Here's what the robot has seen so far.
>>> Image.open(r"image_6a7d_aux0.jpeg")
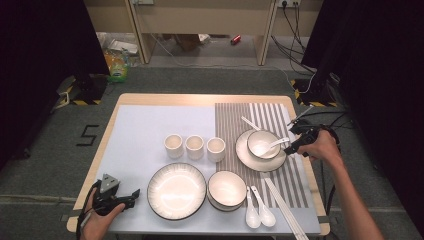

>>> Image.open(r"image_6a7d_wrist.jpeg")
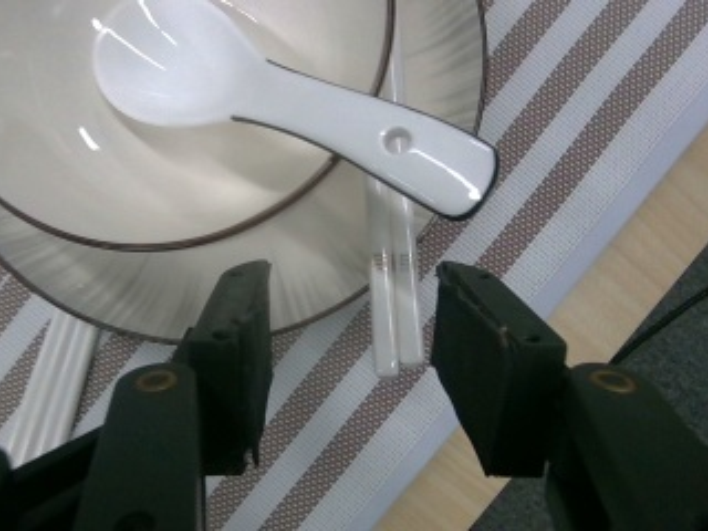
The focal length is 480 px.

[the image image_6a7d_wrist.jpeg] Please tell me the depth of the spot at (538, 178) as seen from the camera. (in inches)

7.6 inches

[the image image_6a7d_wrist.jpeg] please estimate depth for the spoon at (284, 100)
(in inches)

4.6 inches

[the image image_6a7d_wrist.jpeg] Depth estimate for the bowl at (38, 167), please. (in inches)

4.8 inches

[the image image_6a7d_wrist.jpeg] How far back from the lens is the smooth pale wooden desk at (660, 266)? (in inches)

8.5 inches

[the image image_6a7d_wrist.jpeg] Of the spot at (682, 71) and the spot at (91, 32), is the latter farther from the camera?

no

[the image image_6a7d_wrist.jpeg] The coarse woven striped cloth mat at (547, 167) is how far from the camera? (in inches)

7.6 inches

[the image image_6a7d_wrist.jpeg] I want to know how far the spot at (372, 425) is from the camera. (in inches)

7.3 inches

